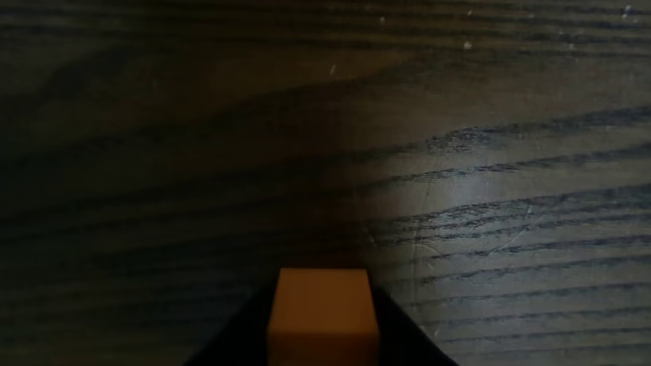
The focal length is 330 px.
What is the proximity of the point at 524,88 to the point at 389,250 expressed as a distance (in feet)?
0.18

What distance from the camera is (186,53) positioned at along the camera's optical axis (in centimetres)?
8.1

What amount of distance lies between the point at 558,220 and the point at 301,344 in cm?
7.8

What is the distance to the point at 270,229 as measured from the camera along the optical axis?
0.307 ft

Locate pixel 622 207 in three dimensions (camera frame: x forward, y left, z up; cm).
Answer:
(9.1, -8.4, -0.7)

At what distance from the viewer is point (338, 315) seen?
0.07 meters

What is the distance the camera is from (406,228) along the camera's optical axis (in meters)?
0.09

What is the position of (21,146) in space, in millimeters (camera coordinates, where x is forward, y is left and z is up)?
(88, 80, 10)

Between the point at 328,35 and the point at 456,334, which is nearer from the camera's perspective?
the point at 328,35

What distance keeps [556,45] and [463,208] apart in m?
0.05

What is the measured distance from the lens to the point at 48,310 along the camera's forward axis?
10.2 cm

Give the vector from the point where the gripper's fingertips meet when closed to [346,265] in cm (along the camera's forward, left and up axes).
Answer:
(0.0, -0.8, 1.2)

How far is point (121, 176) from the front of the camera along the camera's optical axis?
0.294 feet

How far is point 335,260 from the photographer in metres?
0.10

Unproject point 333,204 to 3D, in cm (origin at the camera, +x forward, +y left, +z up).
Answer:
(9.1, -0.4, -0.6)

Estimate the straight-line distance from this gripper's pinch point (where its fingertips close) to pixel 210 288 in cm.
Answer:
3.3

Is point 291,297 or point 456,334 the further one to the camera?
point 456,334

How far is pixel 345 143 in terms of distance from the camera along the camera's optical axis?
0.09 m

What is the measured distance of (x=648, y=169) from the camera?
88mm

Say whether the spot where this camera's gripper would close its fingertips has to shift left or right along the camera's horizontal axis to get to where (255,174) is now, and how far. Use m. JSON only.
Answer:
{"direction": "left", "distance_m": 0.017}

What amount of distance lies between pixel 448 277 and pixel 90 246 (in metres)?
0.11

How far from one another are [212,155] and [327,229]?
0.04 metres

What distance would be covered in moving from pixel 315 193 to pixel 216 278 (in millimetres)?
40
